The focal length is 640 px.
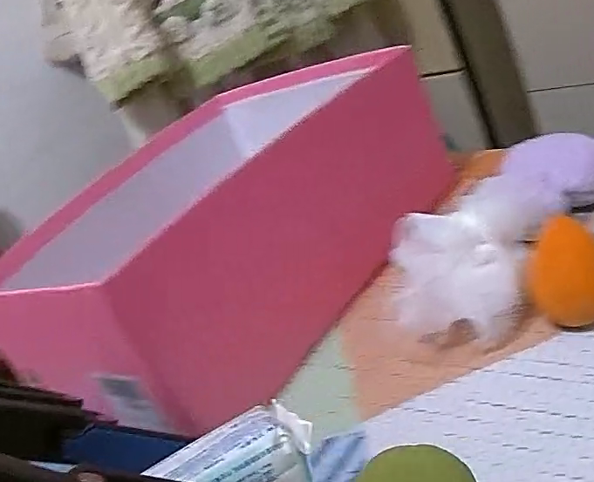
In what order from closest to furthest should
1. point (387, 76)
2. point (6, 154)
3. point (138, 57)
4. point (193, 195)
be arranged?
point (387, 76) → point (193, 195) → point (138, 57) → point (6, 154)

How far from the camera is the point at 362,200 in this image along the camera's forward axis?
1.292ft

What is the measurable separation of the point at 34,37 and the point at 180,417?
1.498m

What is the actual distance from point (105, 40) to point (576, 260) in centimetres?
91.2

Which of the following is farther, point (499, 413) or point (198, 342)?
point (198, 342)

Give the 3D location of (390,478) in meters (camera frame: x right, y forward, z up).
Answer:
(0.020, 0.134, -0.051)

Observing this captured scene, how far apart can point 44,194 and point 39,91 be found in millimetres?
264

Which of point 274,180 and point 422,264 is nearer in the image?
point 422,264

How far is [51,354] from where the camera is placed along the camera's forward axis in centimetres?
34.3

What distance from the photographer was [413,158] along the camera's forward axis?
0.436m

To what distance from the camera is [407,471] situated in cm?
13.5

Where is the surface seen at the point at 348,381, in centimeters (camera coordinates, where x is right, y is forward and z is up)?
(2.5, 31.8, -7.0)

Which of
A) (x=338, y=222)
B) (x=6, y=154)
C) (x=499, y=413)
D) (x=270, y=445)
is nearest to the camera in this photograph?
(x=270, y=445)

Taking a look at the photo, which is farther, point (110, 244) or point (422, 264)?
point (110, 244)

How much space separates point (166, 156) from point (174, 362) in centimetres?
28.1

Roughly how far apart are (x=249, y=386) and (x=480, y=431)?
4.88 inches

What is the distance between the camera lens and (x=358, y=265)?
39.0 cm

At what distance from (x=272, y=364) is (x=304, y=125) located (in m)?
0.131

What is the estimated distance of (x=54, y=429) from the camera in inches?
8.45

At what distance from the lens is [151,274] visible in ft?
0.928

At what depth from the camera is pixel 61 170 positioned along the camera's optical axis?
157.8 cm

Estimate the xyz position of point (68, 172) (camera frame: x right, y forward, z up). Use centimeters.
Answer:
(-58.0, 159.1, 19.7)

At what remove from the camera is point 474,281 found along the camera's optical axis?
287 millimetres
